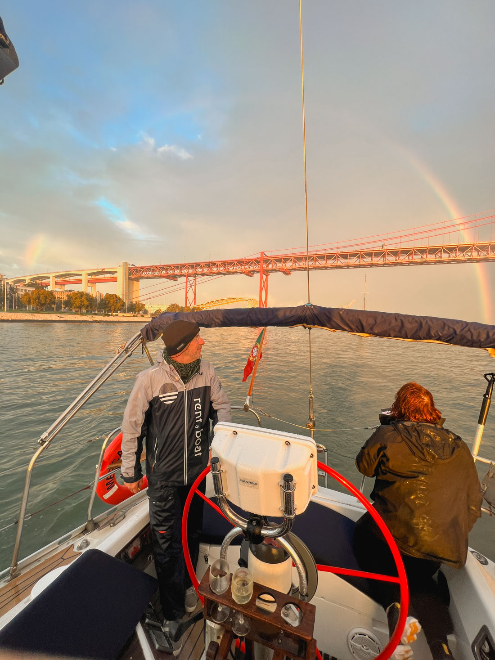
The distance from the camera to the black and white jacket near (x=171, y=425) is 182 centimeters.
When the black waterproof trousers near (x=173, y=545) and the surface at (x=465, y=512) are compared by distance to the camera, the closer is the surface at (x=465, y=512).
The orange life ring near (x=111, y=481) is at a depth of 283 centimeters.
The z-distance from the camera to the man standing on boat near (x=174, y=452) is 181 centimeters.
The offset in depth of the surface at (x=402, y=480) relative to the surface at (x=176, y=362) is -27 centimeters.
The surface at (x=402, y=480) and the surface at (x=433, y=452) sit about 19 centimeters from each other.
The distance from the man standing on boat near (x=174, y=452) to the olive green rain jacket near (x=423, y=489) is 120 centimeters.
